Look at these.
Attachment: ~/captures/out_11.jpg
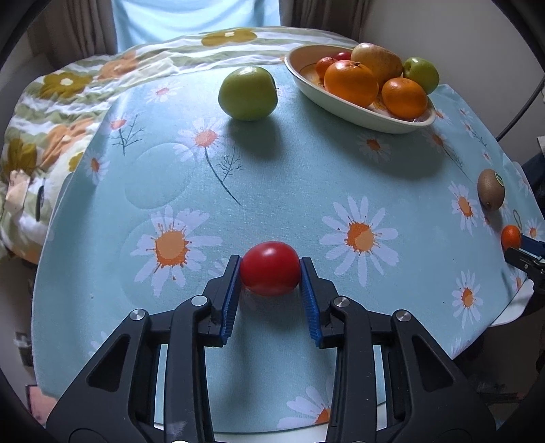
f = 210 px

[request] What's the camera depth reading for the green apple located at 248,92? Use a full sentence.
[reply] The green apple located at 248,92 sits 15.4 cm from the camera.
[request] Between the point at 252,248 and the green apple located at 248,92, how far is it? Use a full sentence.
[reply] The real-world distance between the green apple located at 248,92 and the point at 252,248 is approximately 12.4 cm.
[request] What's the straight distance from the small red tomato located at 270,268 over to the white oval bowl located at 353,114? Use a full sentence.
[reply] The 3D distance between the small red tomato located at 270,268 and the white oval bowl located at 353,114 comes to 15.4 cm.
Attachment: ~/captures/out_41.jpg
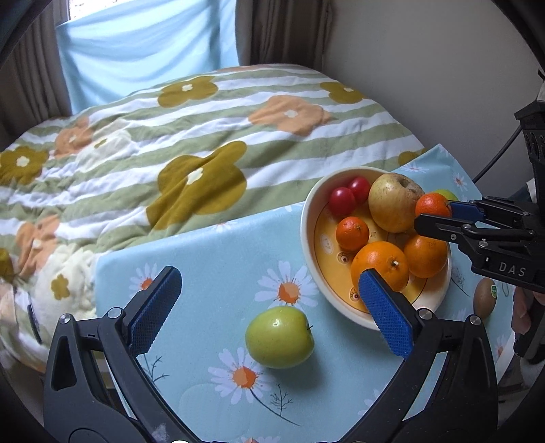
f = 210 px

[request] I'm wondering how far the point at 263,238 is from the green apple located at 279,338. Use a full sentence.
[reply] The real-world distance between the green apple located at 279,338 and the point at 263,238 is approximately 11.5 cm.
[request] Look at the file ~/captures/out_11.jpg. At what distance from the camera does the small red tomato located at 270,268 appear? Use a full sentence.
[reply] The small red tomato located at 270,268 sits 10.2 cm from the camera.
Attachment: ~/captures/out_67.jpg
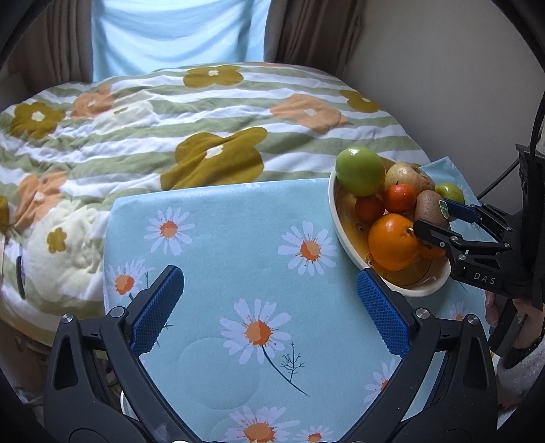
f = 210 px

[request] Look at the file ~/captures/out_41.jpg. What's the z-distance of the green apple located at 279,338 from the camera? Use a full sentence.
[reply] From where the picture was taken, the green apple located at 279,338 is about 12.8 cm away.
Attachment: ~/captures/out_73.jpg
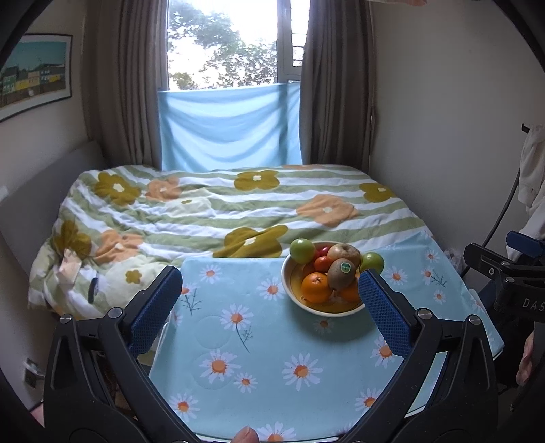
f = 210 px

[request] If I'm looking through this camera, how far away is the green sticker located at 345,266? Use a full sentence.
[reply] The green sticker located at 345,266 appears at a camera distance of 35.0 cm.
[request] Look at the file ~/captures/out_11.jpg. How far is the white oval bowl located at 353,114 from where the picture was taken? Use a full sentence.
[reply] From where the picture was taken, the white oval bowl located at 353,114 is about 16.9 cm away.
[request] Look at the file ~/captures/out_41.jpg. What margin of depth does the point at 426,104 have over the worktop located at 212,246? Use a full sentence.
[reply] The depth of the point at 426,104 minus the depth of the worktop located at 212,246 comes out to 45.2 cm.
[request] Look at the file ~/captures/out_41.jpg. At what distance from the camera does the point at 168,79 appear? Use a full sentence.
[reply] The distance from the camera to the point at 168,79 is 100.7 cm.
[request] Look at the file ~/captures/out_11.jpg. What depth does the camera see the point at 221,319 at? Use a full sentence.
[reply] The z-distance from the camera to the point at 221,319 is 7.3 cm.
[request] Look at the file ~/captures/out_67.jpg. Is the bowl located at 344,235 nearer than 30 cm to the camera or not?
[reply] Yes
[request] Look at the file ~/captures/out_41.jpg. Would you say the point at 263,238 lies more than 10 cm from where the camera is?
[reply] Yes
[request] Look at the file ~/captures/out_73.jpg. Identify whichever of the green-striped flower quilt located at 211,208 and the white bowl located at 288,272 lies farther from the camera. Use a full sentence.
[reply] Depth comparison of the green-striped flower quilt located at 211,208 and the white bowl located at 288,272: the farther is the green-striped flower quilt.
